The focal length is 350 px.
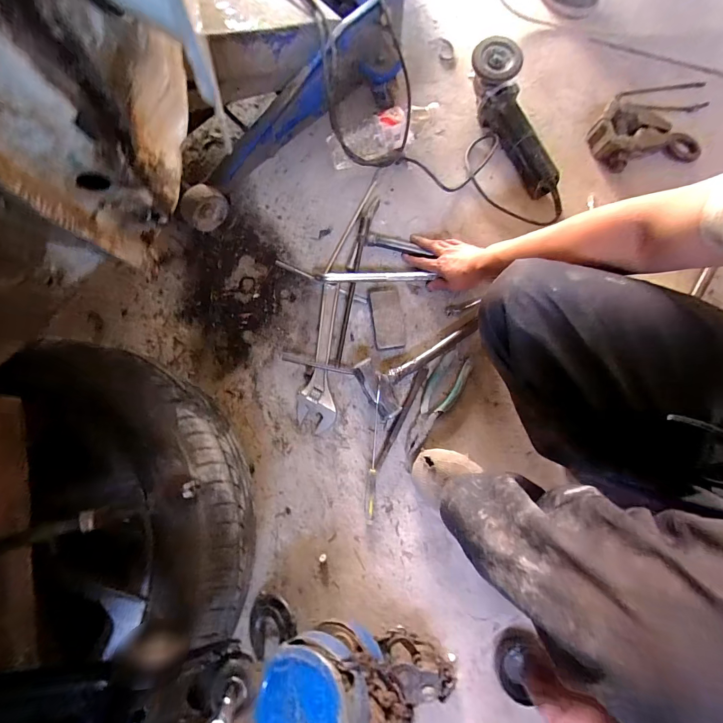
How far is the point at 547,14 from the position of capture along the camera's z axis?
30.31 inches

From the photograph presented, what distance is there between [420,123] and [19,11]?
68.0cm

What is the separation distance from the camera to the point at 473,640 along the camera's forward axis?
571mm

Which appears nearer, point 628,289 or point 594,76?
point 628,289

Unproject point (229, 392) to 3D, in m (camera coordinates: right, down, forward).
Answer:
(-0.243, 0.056, 0.652)

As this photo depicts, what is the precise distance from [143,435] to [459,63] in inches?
38.44

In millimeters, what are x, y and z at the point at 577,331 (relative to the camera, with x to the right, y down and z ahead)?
(225, -31, 369)

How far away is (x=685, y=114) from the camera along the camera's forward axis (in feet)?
2.384

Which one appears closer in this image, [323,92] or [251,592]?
[251,592]

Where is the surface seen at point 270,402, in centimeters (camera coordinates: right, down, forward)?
(-16.6, 7.6, 64.9)

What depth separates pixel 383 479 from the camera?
24.38 inches

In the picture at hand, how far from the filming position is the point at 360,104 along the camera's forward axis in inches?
28.58

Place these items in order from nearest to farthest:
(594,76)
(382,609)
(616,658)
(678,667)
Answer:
(678,667) → (616,658) → (382,609) → (594,76)

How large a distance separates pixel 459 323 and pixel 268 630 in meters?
0.604

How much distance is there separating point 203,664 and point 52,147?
0.435m

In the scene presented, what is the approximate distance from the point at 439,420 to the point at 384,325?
0.658 feet

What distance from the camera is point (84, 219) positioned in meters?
0.257

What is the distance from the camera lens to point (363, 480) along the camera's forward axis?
24.33 inches

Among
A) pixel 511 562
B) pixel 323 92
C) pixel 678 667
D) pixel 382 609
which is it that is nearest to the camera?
pixel 678 667

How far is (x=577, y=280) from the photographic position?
1.236 ft

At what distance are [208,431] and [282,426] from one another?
0.164 metres

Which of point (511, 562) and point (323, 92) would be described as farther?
point (323, 92)

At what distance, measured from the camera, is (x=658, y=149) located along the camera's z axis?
703 mm
